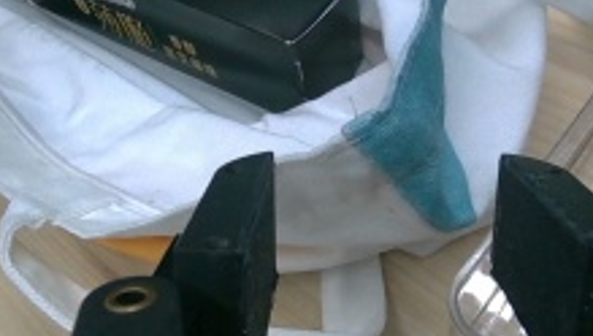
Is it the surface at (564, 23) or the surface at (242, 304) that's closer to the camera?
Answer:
The surface at (242, 304) is in front.
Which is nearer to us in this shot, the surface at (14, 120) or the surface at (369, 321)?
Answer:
Going with the surface at (369, 321).
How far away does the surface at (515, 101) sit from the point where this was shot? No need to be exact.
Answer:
Approximately 18 centimeters.
